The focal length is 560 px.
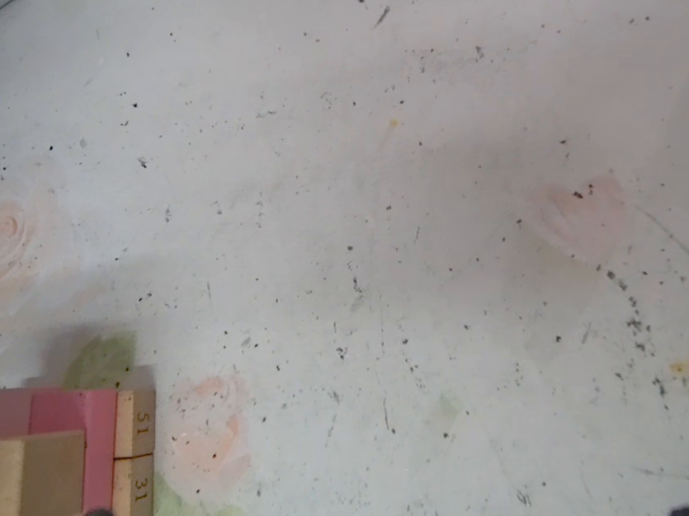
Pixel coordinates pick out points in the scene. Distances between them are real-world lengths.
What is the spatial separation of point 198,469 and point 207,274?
0.252 ft

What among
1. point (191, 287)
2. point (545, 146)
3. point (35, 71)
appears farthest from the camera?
point (35, 71)

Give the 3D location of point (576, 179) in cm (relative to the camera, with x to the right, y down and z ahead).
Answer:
(9.2, -2.9, 21.0)

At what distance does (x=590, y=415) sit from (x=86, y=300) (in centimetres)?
22.8

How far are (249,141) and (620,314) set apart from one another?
17.4 cm

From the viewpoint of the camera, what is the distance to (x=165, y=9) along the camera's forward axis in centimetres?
29.3

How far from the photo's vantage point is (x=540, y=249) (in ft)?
0.69

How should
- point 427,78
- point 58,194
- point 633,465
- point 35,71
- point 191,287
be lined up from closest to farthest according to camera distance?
1. point 633,465
2. point 427,78
3. point 191,287
4. point 58,194
5. point 35,71

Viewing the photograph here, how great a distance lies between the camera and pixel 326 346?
0.23 meters

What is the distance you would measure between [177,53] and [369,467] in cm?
20.7

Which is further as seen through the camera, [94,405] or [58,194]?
[58,194]

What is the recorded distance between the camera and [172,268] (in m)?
0.26

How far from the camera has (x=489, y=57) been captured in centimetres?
23.0

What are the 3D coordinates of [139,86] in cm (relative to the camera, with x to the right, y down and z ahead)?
(-10.3, -8.2, 28.9)

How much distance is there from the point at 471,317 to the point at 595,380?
4.9 cm

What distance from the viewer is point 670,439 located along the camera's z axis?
0.19 m

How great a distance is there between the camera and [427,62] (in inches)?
9.42

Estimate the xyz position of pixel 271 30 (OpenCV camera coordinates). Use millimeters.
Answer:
(-34, -104, 269)

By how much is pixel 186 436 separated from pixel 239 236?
0.08 m

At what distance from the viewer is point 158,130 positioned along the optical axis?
0.28 m

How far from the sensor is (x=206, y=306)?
0.837 ft

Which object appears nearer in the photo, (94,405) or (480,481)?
(480,481)

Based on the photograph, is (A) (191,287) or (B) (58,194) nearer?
(A) (191,287)
